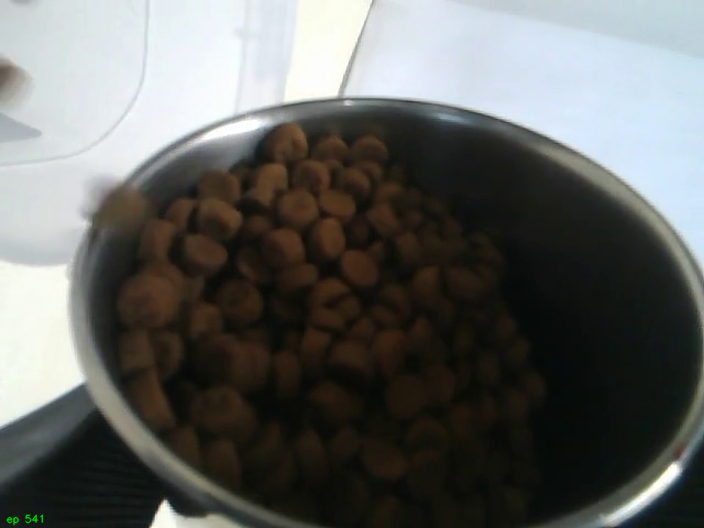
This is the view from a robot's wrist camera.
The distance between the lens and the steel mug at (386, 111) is 11.5 cm.
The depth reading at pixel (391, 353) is 9.0 cm.
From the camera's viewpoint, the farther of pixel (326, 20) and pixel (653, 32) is pixel (326, 20).
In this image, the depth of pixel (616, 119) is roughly 37.0 cm.
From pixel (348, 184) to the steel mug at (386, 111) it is 1.9 cm.
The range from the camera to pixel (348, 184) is 11.0 cm.
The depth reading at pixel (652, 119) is 36.1 cm.
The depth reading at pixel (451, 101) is 42.3 cm.
